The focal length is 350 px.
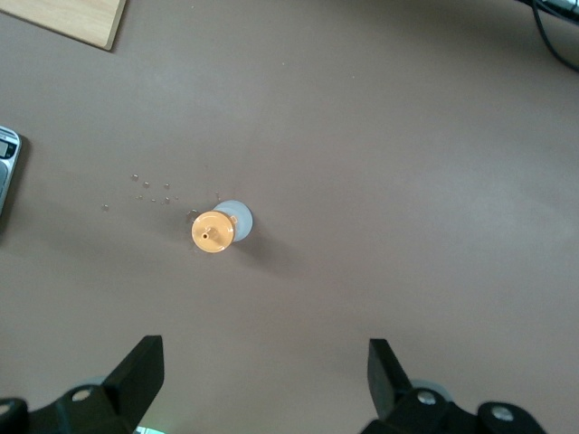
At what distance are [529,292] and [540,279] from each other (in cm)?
2.9

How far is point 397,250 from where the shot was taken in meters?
0.60

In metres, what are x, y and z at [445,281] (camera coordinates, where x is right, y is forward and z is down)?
(0.267, 0.605, 0.110)

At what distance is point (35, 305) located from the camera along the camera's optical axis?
0.62 meters

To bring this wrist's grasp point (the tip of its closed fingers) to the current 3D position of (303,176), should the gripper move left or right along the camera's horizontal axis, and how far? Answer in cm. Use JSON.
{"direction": "right", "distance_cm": 3.1}

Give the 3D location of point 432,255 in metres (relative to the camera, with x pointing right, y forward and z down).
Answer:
(0.243, 0.601, 0.064)

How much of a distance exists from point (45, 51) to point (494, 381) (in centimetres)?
96.3

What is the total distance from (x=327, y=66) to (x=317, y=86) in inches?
1.42

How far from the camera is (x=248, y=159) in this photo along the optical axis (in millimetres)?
593

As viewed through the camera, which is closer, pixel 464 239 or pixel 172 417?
pixel 464 239

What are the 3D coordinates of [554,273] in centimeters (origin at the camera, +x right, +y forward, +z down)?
(45.5, 60.1, 9.6)

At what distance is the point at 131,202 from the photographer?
1.978 ft

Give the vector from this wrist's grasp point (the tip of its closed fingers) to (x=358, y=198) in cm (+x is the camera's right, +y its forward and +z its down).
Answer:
(12.4, 43.2, -9.4)

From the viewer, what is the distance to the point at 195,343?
62.3 cm

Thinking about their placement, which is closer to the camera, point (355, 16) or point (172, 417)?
point (355, 16)

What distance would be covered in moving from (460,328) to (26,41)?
2.920 feet

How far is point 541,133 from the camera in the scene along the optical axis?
1.906ft

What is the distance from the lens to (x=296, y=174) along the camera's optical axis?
59.3cm

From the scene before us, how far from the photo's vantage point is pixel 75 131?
0.59 m

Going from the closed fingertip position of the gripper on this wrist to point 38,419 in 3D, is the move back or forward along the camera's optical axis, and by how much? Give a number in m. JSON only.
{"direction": "back", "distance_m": 0.062}

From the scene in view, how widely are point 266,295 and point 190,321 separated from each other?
0.473 ft

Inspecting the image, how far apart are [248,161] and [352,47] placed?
0.25m

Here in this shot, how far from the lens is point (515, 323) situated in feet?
2.00

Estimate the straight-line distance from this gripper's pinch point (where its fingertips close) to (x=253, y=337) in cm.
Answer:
48.4

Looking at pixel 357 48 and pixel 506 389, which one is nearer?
pixel 357 48
